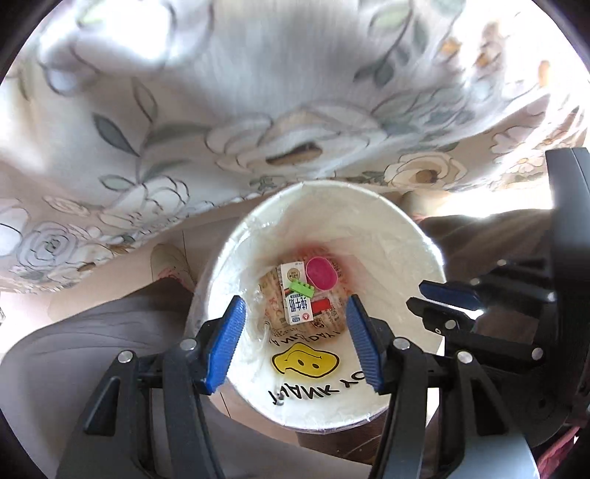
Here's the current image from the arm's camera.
> Would cropping away the left half of this picture keep the part of the white trash bin at (413, 236) in view?
[A] yes
[B] no
A
> If the image is split into two equal columns numbered 0 and 1 from the left, which holds the white trash bin at (413, 236), column 1 or column 0?
[A] column 0
[B] column 1
B
